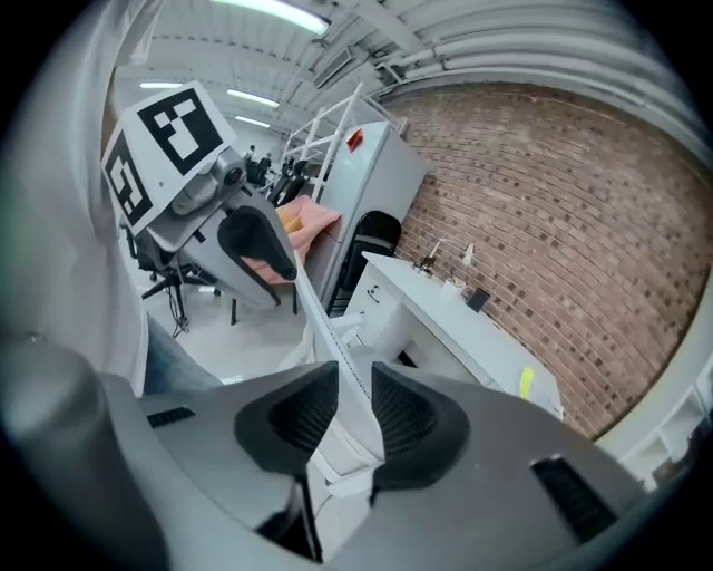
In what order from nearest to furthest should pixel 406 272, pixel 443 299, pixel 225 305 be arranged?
pixel 443 299 → pixel 406 272 → pixel 225 305

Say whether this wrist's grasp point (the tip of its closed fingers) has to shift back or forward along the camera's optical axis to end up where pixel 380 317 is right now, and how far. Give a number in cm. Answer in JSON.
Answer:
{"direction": "forward", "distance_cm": 77.0}

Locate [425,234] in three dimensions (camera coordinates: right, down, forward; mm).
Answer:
(536, -366, 1270)

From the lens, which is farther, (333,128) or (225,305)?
(333,128)

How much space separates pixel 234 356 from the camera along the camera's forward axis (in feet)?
2.699

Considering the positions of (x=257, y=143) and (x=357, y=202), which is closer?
(x=357, y=202)

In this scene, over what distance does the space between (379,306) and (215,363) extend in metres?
0.988

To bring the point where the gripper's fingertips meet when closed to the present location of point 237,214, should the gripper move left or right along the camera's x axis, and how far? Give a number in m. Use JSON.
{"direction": "left", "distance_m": 0.110}

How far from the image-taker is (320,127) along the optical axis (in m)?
1.984

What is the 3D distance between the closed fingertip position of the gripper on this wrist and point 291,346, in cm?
114.1

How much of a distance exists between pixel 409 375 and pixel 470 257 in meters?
1.024

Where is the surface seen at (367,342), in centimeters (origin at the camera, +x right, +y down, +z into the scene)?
(5.4, 36.5, 95.2)

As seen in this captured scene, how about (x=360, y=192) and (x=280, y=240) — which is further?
(x=360, y=192)

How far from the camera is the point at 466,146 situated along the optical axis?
3.132ft

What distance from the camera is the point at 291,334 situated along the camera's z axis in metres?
1.167

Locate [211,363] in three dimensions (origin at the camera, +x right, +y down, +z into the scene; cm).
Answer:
(-82.3, 46.2, 71.0)

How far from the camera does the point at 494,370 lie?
1.393ft

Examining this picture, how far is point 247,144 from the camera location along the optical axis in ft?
13.338

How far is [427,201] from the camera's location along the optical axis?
125.4 cm

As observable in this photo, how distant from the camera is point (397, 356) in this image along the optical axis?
1317 mm

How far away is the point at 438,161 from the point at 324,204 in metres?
1.027

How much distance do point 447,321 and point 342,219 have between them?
2.913 ft

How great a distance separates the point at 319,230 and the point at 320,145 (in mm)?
1247

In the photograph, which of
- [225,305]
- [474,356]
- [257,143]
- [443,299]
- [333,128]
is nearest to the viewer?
[474,356]

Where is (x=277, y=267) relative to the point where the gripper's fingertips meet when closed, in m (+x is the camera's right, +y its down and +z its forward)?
(-0.084, -0.068, 0.075)

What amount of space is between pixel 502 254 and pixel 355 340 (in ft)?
3.471

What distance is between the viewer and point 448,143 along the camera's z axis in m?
1.064
